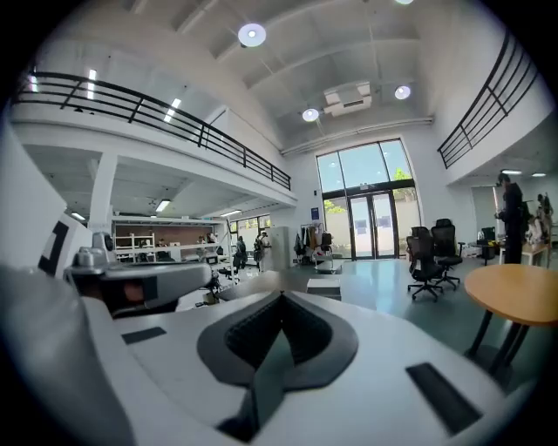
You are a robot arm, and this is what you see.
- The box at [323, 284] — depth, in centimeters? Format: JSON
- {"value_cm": 93.5}
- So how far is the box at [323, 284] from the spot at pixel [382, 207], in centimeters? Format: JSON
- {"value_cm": 456.9}
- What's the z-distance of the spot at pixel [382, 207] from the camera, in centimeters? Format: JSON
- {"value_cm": 399.5}
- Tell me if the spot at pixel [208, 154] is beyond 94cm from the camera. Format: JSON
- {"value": true}
